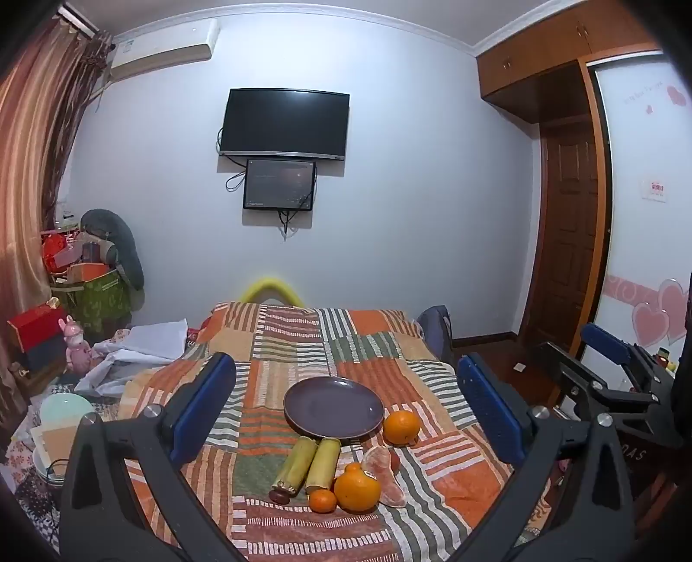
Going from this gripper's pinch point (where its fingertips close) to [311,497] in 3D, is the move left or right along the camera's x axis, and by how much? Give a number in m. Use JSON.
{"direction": "left", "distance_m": 0.046}

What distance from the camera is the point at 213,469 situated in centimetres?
27.5

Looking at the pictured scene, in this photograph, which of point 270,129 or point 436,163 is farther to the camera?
point 436,163

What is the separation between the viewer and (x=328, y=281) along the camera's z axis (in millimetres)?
1626

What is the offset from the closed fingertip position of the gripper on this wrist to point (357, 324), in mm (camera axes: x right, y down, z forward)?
(35, 111, 707)

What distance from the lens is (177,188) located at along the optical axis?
4.218ft

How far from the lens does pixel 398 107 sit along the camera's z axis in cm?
144.7

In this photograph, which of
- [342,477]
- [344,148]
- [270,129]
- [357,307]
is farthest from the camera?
[357,307]

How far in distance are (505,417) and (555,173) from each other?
238.9 cm

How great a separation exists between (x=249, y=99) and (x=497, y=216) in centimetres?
189.9

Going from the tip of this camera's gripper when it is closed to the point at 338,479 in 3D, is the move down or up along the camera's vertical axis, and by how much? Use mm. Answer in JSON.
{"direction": "down", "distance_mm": 229}

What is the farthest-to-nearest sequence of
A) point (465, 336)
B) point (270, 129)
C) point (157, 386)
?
1. point (465, 336)
2. point (270, 129)
3. point (157, 386)

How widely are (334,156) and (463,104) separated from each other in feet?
3.655

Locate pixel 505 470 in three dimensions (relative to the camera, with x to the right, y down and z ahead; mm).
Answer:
(271, 328, 303)

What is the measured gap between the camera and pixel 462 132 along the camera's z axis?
5.155ft

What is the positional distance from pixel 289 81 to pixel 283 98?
18.2 cm

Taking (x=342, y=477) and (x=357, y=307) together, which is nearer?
(x=342, y=477)

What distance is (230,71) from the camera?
1167mm

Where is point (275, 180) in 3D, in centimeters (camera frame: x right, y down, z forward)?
(-38.9, -53.7, 134.6)

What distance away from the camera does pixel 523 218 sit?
73.33 inches

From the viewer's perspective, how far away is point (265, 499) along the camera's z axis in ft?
0.814

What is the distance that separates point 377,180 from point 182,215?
3.932 feet

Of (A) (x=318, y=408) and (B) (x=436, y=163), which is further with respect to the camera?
(B) (x=436, y=163)

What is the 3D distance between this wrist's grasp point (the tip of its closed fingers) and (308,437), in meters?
0.326

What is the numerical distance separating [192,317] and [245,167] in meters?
0.983

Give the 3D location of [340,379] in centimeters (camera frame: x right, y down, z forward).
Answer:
(-1.4, 22.4, 56.5)

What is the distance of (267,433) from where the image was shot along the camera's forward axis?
0.384m
